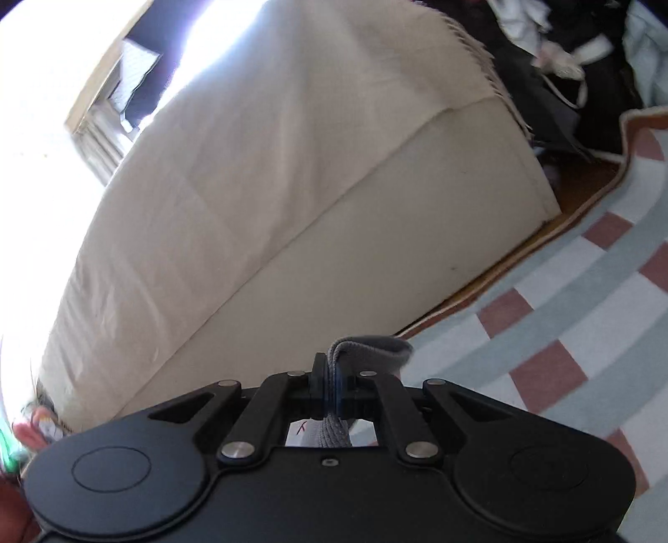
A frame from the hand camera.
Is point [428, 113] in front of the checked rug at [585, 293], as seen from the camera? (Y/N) N
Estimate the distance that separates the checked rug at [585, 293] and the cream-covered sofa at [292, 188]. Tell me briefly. The distance is about 41.2 centimeters.
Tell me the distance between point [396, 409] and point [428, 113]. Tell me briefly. About 41.3 centimeters.
